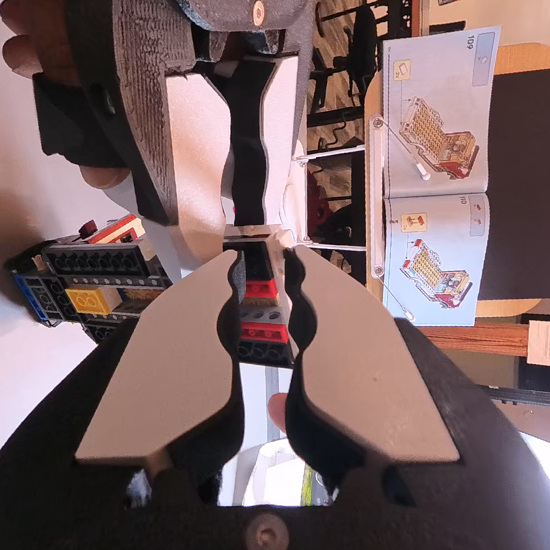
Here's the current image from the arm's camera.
Operator: What is the depth value of the instruction booklet at (440, 173)? Answer in a sentence.
Robot: The distance from the camera to the instruction booklet at (440, 173) is 47.7 centimetres.
Operator: Pixel (28, 448) is it farther from camera than pixel (512, 55)? True or false?
Robot: false
Operator: What's the camera's distance to pixel (287, 220)? Answer in a sentence.
Robot: In this image, the depth of pixel (287, 220) is roughly 59.1 centimetres.
Operator: Compute the depth of pixel (506, 221) in camera coordinates. Answer in a sentence.
Robot: From the lens, pixel (506, 221) is about 48.2 centimetres away.
Operator: What depth does the camera see pixel (437, 175) at? Answer in a sentence.
Robot: Pixel (437, 175) has a depth from the camera of 47.7 centimetres.
Operator: Depth of pixel (101, 248) from the viewer? Answer in a sentence.
Robot: From where the picture was taken, pixel (101, 248) is about 17.5 centimetres away.
Operator: What's the distance from my viewpoint to pixel (209, 285)? Answer in a sentence.
Robot: From the viewpoint of this photo, pixel (209, 285) is 10.7 centimetres away.
